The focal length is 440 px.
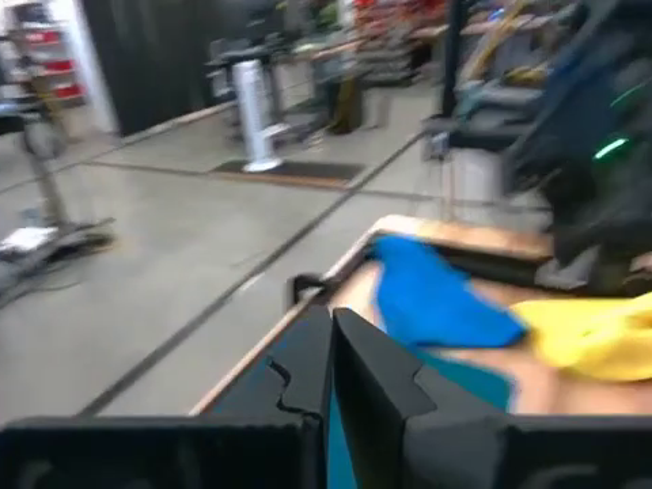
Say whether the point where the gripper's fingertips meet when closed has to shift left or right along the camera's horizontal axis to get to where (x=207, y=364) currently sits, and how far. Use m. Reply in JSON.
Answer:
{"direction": "left", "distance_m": 0.515}

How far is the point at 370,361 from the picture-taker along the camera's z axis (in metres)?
0.075

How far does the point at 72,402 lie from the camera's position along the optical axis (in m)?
1.709

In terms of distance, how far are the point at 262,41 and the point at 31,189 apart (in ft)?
8.728

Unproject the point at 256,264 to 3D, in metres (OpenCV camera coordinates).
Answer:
(-0.419, 0.117, 2.586)

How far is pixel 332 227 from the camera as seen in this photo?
2.905 m

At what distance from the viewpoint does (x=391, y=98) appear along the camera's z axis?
5.706 meters

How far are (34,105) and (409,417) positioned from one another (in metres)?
3.425

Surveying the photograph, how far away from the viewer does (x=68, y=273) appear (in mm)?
2683

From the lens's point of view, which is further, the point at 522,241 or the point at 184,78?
the point at 184,78

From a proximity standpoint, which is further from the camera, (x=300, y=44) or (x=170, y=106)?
(x=170, y=106)

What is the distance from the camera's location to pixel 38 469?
0.110 ft

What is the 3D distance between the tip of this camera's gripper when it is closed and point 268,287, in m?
2.271

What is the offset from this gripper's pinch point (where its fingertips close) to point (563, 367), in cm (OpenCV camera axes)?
(27.7, 12.5, 42.7)

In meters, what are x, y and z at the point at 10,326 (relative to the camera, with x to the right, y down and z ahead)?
(-1.696, 0.442, 2.208)

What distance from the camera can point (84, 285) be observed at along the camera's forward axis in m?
2.529

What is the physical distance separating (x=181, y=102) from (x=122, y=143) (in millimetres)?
915

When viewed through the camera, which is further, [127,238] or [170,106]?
[170,106]

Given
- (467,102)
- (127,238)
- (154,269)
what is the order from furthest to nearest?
(127,238), (154,269), (467,102)

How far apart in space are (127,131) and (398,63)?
3416mm

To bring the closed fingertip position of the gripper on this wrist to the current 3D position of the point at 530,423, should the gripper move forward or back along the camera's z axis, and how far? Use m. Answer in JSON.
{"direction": "back", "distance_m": 0.074}

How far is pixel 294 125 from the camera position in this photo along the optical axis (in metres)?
4.683

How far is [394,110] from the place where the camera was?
5.324m

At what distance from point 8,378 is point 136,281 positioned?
0.837 metres

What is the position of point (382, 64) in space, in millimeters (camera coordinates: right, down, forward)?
(647, -2102, 5215)

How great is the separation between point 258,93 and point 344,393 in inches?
157.67

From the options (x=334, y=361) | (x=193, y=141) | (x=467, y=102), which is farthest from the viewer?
(x=193, y=141)
